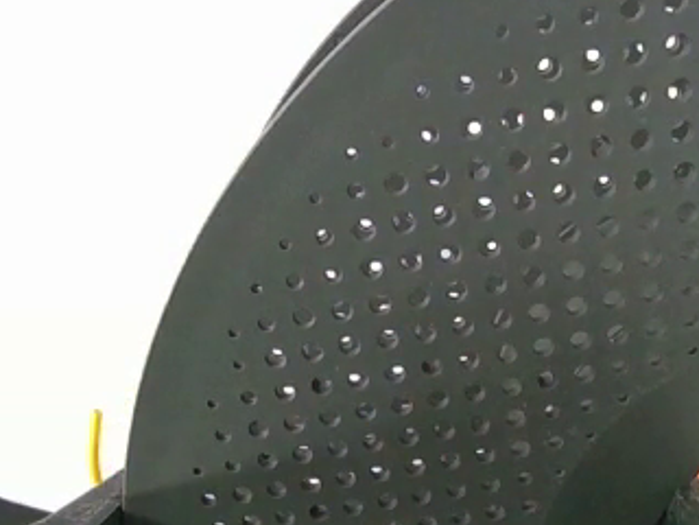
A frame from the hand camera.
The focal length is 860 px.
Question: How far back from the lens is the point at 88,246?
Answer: 64.5 cm.

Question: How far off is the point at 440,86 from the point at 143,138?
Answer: 57.3 cm.

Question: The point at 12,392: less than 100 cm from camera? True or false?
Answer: True.

